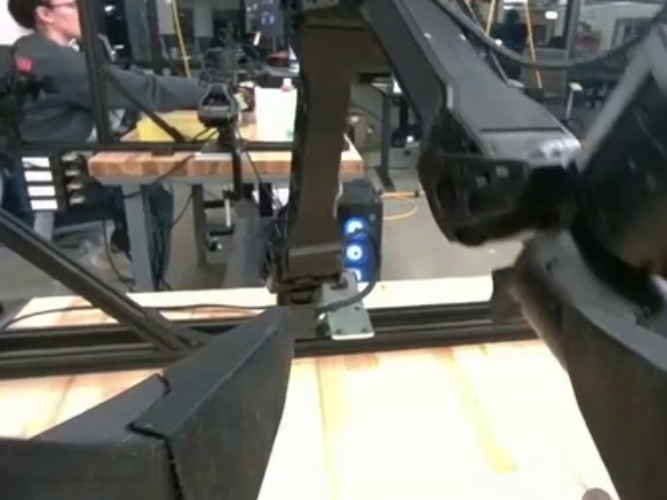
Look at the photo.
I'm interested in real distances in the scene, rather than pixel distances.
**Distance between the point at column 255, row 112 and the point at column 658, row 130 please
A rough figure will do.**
roughly 162 cm

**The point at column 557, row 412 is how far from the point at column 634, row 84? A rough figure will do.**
roughly 44 cm

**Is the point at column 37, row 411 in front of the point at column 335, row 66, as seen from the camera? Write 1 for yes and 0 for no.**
0

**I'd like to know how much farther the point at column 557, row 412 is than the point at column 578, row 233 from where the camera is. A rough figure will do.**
roughly 31 cm

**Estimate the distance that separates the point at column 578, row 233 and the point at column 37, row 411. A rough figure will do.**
roughly 54 cm

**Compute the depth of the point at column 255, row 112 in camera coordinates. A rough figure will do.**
roughly 169 cm

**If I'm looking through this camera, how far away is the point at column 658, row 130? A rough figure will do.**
roughly 15 cm

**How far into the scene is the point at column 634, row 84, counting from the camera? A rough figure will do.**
roughly 16 cm

